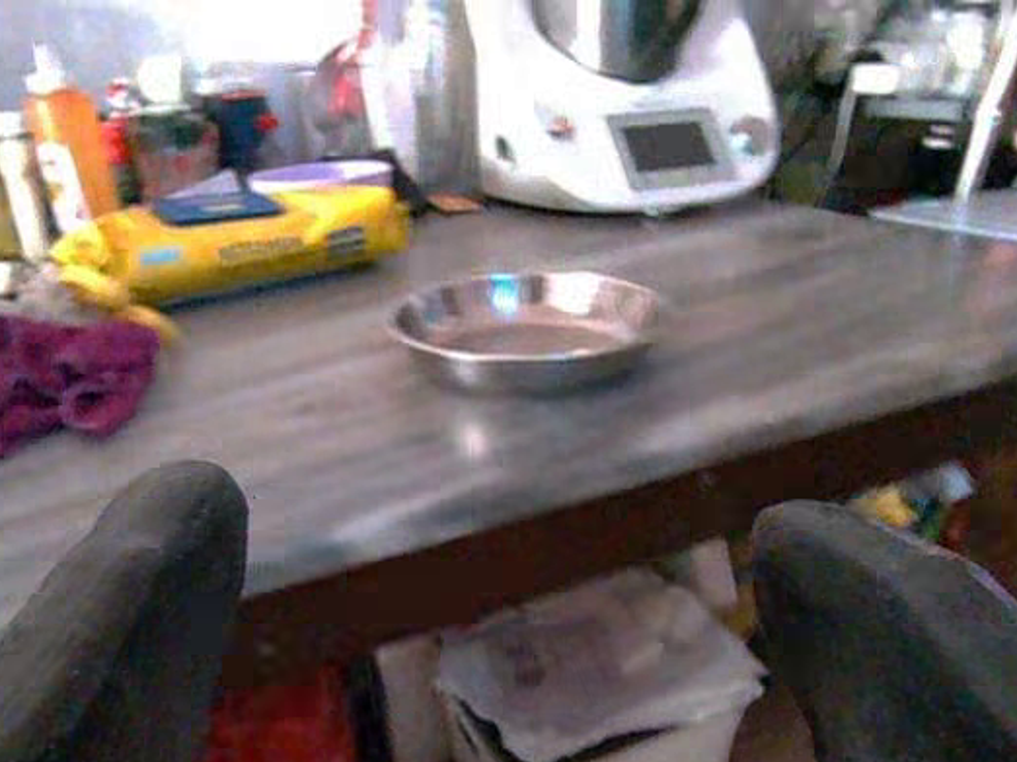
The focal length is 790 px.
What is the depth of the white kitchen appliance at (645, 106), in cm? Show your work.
Real size ≈ 29.4 cm
Opposite edges: (478, 106), (774, 106)
Size in the image = 774 - 478 = 296 px
Distance from the camera = focal length * real size / size in the image = 790 * 29.4 / 296 = 78.5 cm
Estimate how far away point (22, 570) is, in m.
0.286
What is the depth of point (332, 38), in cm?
83.5
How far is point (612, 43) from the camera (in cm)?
74.8
